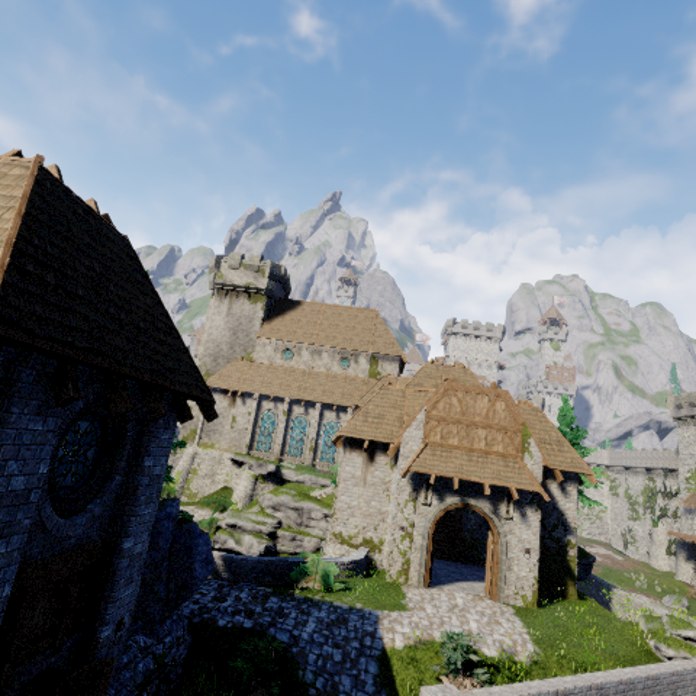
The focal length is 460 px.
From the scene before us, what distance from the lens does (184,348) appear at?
11.1 meters

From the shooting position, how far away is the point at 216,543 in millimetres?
26707

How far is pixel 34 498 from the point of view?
20.3ft

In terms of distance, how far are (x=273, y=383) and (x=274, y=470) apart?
9.85 m

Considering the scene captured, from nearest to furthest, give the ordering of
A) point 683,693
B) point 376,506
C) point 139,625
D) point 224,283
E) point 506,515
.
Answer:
point 139,625
point 683,693
point 506,515
point 376,506
point 224,283

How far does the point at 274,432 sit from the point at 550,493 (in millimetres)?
25585

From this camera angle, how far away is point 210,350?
160 ft

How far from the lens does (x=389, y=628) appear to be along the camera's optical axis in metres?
15.5

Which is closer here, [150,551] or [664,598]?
[150,551]

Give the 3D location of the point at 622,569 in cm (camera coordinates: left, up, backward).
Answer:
(-3712, -2981, -6606)

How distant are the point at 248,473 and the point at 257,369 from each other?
1161 centimetres

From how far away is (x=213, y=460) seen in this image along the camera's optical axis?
42.8 meters

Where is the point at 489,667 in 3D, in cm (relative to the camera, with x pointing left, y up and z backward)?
(-425, -964, -1481)

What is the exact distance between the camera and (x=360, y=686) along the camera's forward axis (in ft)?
43.5

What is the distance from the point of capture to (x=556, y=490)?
958 inches

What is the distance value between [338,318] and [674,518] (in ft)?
183

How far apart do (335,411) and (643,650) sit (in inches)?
1127

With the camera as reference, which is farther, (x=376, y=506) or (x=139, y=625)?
(x=376, y=506)

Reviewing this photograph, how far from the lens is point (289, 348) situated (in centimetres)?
4827

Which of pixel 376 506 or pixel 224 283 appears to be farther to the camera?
pixel 224 283

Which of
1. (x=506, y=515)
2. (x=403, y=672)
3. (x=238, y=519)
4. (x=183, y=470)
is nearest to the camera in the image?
(x=403, y=672)

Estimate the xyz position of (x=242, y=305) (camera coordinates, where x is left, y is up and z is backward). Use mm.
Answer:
(11442, 4684, -49579)

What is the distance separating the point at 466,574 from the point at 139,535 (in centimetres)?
2001
